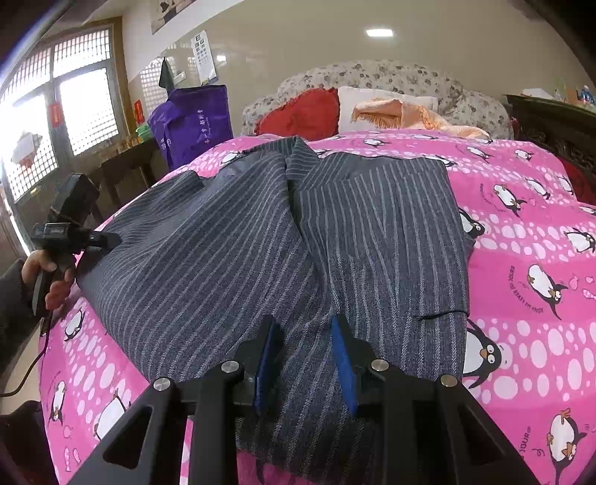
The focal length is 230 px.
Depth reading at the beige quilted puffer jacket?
I don't see the beige quilted puffer jacket anywhere in the frame.
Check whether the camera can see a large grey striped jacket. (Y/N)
Y
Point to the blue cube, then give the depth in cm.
I don't see a blue cube.
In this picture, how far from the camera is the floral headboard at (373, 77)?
Somewhere near 70.7 cm.
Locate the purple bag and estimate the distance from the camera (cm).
(194, 123), 65.5 cm
